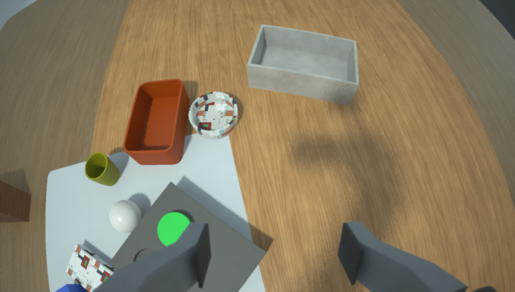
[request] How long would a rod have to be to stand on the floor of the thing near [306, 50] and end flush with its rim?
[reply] 6.0cm
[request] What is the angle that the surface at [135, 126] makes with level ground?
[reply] 90°
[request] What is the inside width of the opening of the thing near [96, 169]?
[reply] 4.8cm
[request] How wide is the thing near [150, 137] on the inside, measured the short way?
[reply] 9.0cm
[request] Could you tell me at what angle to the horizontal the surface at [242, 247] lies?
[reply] 0°
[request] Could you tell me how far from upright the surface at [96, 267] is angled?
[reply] 90°
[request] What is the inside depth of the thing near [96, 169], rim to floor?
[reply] 4.8cm
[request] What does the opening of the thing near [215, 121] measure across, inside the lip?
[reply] 8.2cm
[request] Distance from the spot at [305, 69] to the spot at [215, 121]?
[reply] 22.8cm
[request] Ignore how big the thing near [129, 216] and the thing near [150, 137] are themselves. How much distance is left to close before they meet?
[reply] 7.6cm
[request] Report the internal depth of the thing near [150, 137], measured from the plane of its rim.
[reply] 5.1cm
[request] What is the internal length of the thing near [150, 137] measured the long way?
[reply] 14.8cm
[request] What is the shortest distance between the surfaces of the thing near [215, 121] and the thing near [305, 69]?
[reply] 5.5cm
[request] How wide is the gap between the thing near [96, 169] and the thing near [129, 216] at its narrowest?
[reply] 5.0cm
